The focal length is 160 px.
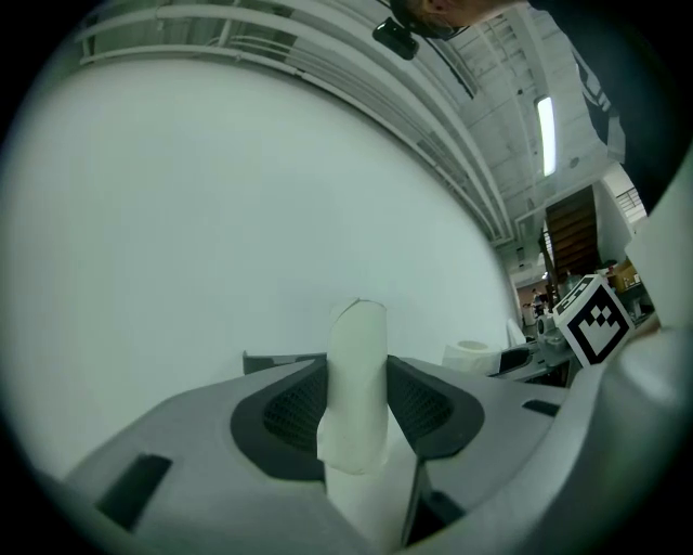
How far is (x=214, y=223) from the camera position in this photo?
0.25 meters

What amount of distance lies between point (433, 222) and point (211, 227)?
100.2 cm

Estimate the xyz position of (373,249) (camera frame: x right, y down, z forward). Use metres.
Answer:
(0.070, -0.083, 0.485)

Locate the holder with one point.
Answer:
[276, 358]

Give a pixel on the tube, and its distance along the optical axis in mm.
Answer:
(357,390), 99 mm

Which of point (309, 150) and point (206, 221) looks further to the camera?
point (309, 150)

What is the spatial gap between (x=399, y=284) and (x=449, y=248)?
0.62m

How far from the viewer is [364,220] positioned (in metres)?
0.51

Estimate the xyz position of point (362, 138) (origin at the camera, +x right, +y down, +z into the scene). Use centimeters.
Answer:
(7.0, -79.8, 76.8)

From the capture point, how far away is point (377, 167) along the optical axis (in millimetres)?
719

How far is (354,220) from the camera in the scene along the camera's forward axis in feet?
1.58

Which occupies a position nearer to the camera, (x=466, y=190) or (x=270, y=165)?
(x=270, y=165)

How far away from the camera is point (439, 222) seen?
3.060 feet

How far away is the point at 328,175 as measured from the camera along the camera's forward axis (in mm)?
486

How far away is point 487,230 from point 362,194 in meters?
2.87

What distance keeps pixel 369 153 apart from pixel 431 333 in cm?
89.3

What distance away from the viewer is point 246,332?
0.781 ft

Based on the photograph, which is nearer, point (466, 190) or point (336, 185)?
point (336, 185)

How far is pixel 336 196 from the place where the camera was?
1.544 feet
